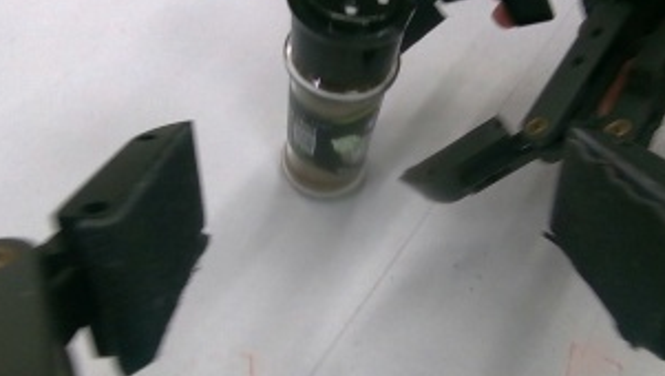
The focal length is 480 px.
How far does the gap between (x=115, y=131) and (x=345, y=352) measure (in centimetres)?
15.2

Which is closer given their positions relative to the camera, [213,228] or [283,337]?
[283,337]

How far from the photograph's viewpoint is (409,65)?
0.918ft

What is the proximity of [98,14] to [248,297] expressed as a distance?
0.609 feet

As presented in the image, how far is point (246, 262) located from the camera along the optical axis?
0.212 metres

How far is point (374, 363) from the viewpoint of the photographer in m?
0.195

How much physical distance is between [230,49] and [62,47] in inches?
3.43

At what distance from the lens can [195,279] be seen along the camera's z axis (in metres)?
0.206

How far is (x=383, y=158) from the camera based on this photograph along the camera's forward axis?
0.808 ft

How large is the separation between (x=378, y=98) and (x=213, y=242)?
3.89 inches

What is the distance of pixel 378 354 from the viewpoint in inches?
7.77

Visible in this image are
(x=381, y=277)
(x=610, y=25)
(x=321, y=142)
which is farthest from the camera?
(x=381, y=277)

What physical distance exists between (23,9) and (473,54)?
0.257 metres

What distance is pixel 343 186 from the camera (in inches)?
8.80

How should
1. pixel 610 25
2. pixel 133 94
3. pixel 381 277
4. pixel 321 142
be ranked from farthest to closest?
pixel 133 94 → pixel 381 277 → pixel 321 142 → pixel 610 25

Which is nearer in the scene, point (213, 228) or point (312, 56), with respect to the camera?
point (312, 56)

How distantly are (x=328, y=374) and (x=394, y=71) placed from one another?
12.1 centimetres

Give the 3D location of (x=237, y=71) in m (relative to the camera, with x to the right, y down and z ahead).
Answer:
(-0.051, -0.063, 0.264)

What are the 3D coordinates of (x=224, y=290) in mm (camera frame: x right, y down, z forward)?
(-46, 44, 204)

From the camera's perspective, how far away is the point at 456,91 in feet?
0.898

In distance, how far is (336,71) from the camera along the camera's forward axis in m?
0.155

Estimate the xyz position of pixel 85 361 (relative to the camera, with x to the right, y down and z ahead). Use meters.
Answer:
(-0.095, 0.067, 0.185)
